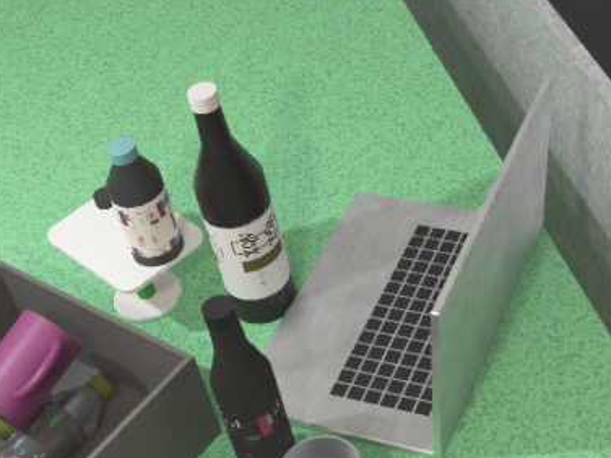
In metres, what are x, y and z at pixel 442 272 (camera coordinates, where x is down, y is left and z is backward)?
(0.049, -0.154, -1.453)

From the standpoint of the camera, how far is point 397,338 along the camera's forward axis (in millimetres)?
1391

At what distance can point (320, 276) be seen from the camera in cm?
148.5

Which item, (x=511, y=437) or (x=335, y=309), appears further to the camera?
(x=335, y=309)

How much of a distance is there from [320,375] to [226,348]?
8.62 inches

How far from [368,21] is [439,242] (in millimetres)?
500

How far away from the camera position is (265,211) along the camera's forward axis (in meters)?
1.375

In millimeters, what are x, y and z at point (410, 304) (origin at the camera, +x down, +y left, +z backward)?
(83, -116, -1426)

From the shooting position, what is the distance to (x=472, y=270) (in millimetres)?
1199

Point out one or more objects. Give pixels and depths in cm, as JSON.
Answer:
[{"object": "mug", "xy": [23, 369], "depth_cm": 130.2}, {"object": "bottle", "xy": [142, 205], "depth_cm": 135.3}]

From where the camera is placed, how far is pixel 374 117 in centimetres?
170.2

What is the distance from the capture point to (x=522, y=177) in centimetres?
131.4

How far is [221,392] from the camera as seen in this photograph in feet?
3.964

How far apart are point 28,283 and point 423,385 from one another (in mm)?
440

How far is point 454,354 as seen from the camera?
121.5 centimetres

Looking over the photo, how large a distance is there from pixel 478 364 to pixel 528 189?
0.634ft
